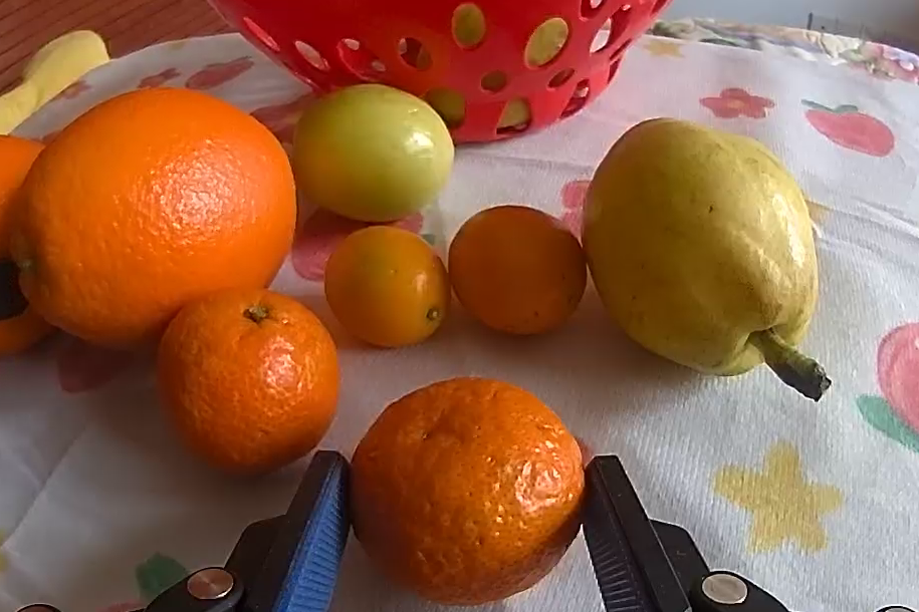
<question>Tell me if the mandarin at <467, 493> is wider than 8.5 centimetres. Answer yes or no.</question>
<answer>no</answer>
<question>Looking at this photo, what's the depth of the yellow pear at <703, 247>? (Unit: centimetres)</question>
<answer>13 centimetres</answer>
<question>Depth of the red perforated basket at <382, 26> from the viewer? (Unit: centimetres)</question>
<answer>18 centimetres</answer>
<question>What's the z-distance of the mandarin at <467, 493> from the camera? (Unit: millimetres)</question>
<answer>100 millimetres</answer>
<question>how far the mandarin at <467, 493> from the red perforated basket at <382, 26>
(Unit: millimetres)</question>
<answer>146 millimetres</answer>
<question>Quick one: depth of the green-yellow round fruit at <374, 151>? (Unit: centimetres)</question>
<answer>19 centimetres</answer>
